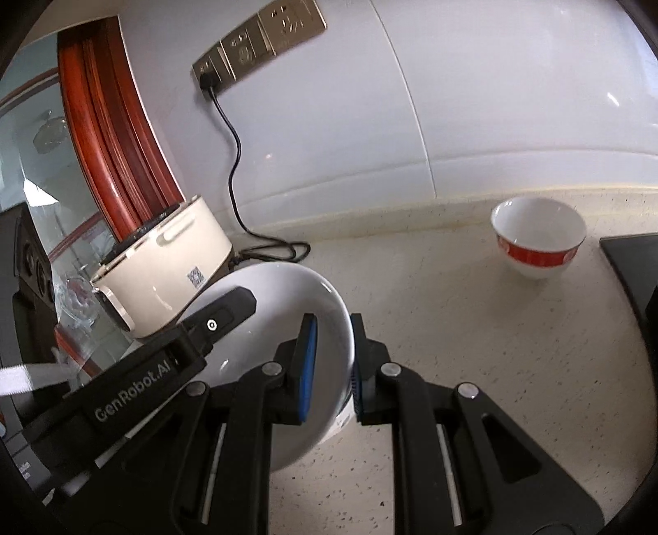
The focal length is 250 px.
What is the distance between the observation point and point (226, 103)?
33.6 centimetres

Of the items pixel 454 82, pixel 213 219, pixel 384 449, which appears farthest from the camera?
pixel 213 219

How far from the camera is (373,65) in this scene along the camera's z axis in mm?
239

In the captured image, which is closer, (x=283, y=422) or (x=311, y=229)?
(x=283, y=422)

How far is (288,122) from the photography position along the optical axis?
327mm

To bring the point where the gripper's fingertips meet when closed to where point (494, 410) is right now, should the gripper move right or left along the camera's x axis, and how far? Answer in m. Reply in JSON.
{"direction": "right", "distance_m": 0.046}

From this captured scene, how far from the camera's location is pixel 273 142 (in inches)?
14.00

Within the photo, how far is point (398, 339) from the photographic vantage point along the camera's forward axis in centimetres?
21.8

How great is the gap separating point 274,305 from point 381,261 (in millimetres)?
207

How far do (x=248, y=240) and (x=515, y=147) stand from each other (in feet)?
1.60

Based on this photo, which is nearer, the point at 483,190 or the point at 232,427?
the point at 232,427

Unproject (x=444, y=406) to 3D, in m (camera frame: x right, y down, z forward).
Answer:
(0.033, 0.044, 0.063)

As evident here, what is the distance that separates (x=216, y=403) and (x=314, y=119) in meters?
0.35

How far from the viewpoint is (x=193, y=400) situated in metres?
0.06

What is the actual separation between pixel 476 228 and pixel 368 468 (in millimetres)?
310

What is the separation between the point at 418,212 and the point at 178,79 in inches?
20.65

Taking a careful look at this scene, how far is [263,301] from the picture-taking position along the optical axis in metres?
0.14

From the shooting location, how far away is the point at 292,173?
38.0 cm

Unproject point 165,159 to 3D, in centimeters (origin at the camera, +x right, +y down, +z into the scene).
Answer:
(-39.5, -24.0, 45.9)

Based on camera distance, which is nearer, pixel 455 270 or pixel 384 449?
pixel 384 449

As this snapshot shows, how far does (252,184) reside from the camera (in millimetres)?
419

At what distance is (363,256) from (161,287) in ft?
0.94

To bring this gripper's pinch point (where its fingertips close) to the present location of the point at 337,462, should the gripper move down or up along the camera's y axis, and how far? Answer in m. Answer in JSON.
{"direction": "down", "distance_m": 0.107}

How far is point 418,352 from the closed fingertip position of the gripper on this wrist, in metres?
0.11

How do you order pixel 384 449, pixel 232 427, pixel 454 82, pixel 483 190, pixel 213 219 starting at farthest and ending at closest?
pixel 213 219 → pixel 483 190 → pixel 454 82 → pixel 384 449 → pixel 232 427

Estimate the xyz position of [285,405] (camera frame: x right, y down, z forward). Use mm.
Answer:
(-15, 44, 68)

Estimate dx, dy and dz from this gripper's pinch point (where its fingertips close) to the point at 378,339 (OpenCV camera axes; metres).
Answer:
(0.040, 0.035, 0.098)
